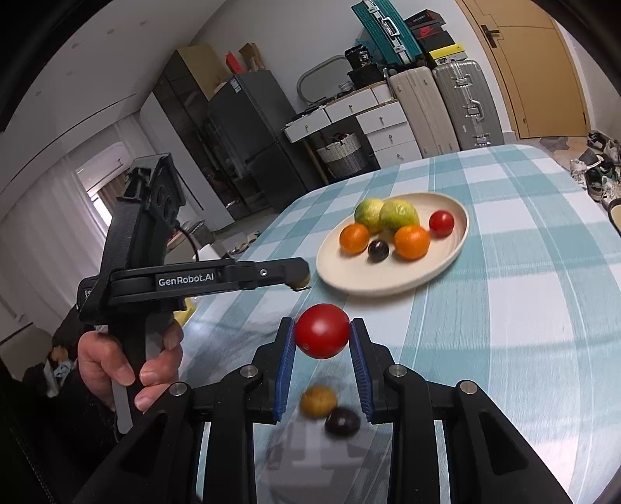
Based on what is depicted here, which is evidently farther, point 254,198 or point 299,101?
point 254,198

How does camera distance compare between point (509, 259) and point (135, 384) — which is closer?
point (135, 384)

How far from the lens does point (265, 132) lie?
7.485 ft

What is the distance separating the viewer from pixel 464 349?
177 mm

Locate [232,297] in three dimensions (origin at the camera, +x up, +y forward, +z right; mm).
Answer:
(-63, 477, -189)

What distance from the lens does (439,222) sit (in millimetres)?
288

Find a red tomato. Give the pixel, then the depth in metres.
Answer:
[321, 330], 0.121 metres

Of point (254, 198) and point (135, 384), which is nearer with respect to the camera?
point (135, 384)

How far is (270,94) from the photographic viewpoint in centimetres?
222.9

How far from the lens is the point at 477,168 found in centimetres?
41.8

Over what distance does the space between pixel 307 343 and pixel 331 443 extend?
12.4cm

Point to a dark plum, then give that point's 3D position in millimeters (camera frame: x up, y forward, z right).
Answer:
(342, 422), at (-120, 158, 16)

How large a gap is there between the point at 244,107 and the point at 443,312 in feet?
9.256

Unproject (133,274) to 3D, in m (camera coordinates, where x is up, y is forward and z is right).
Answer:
(-0.003, 0.088, -0.090)

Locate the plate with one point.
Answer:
(454,248)

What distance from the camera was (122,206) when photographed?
0.092m

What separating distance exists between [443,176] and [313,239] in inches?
13.28

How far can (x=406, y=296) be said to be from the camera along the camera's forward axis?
0.262 metres

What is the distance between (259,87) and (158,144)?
2213 millimetres

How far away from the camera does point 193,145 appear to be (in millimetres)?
2918
